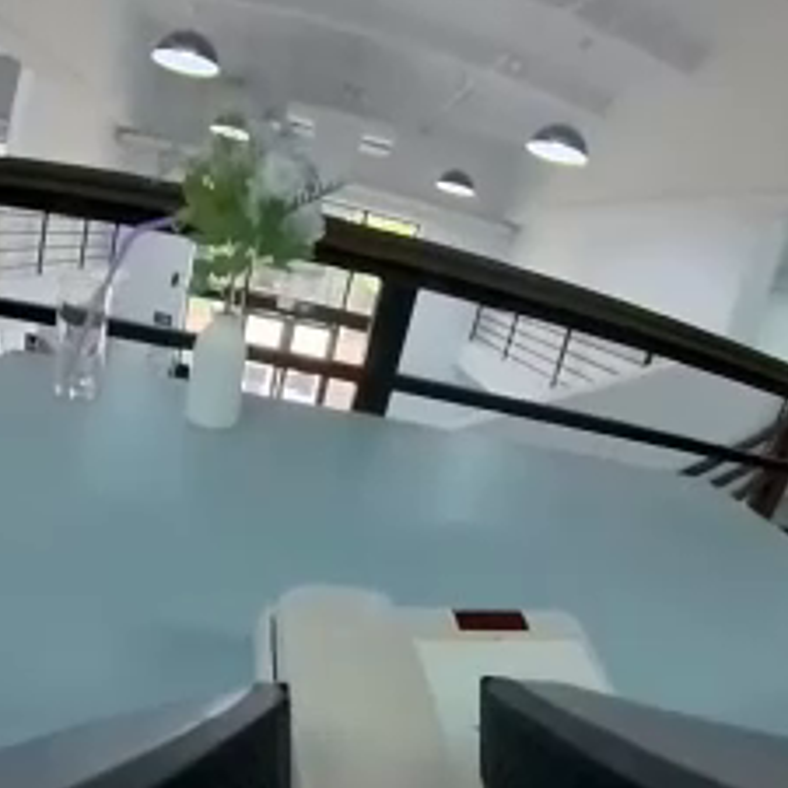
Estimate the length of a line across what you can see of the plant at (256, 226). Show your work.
True span: about 13.9 cm
Edges: (198, 161), (289, 263)
Span in pixels = sqrt((289 - 198)^2 + (263 - 161)^2) = 137 px
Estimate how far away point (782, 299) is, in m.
3.939
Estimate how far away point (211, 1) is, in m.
4.329
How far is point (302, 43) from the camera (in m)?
4.983
